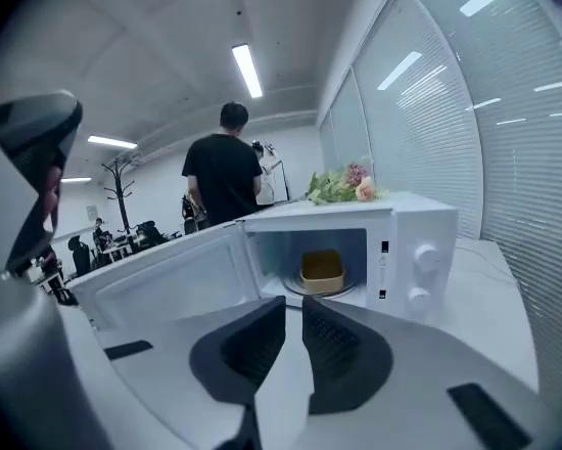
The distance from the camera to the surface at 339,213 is 228 mm.
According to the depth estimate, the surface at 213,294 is 263 mm from the camera.
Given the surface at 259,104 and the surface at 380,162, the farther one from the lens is the surface at 259,104.
